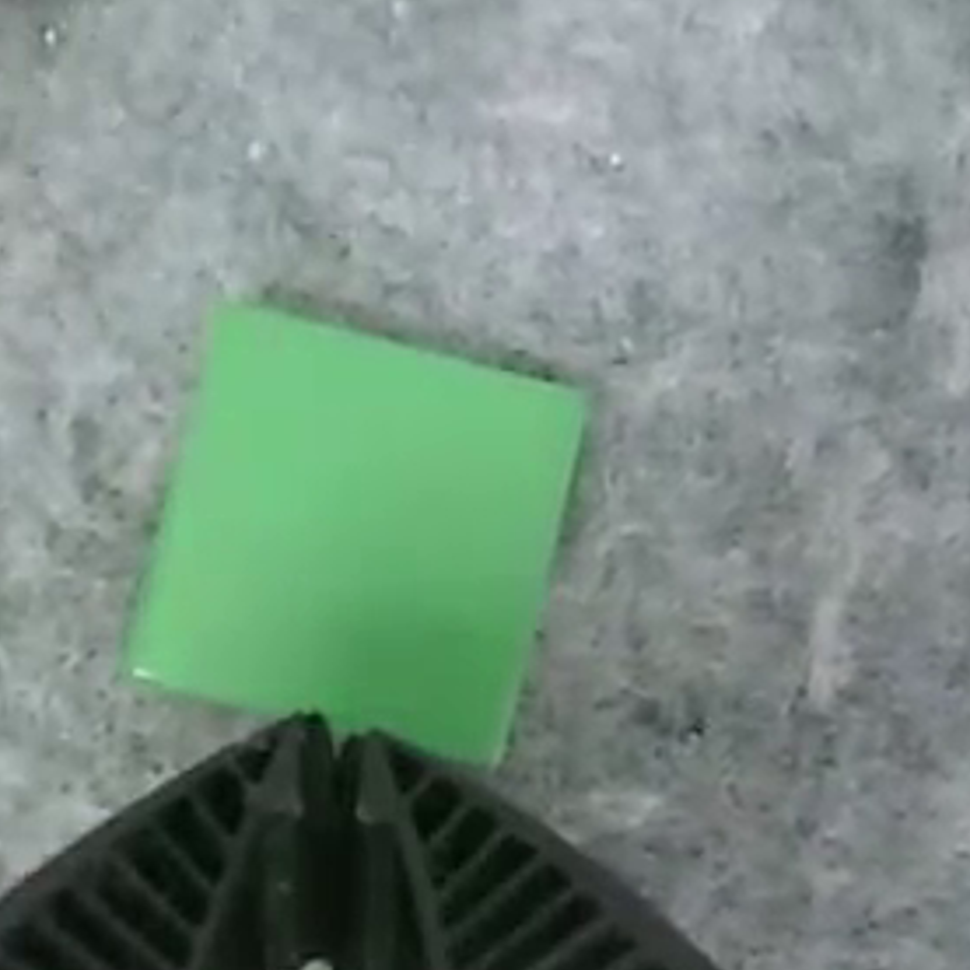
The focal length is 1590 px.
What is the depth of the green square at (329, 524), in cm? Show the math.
Actual span ~ 3.6 cm
Opposite edges: (169, 482), (548, 582)
Apparent span = sqrt((548 - 169)**2 + (582 - 482)**2) = 392 px
Depth = focal length * actual span / apparent span = 1590 * 3.6 / 392 = 14.6 cm
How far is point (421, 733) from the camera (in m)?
0.146
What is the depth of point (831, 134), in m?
0.158
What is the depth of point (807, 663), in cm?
15.5
